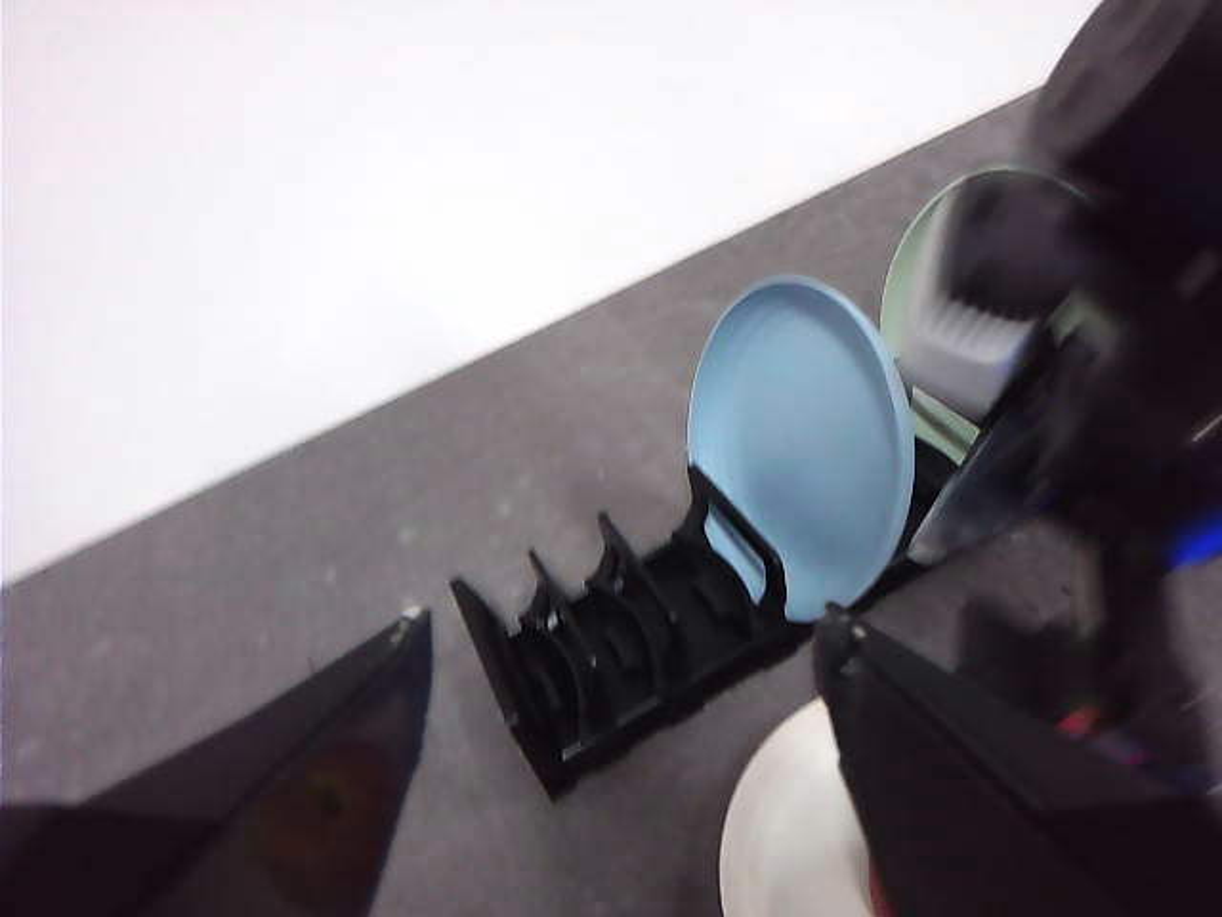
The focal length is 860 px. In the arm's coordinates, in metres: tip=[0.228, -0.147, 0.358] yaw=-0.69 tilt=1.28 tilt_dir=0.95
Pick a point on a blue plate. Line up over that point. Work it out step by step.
Blue plate: at (802, 440)
Where the gripper would land: below the picture
Error right in the picture: about 0.055 m
Error up in the picture: about 0.351 m
Picture right, in the arm's axes = (cos(yaw), sin(yaw)) = (cos(-0.69), sin(-0.69)) = (0.771, -0.637)
Picture up, in the arm's axes = (-sin(yaw), cos(yaw)) = (0.637, 0.771)
Move = error right * picture right + error up * picture up = 0.055 * (0.771, -0.637) + 0.351 * (0.637, 0.771) = (0.266, 0.236) m
New position = tip + move = (0.228, -0.147) + (0.266, 0.236) = (0.494, 0.089) m
Distance to move = sqrt(0.266^2 + 0.236^2) = 0.356 m
Lined up before moving (within 0.02 m)? 0.356 >= 0.02, so no
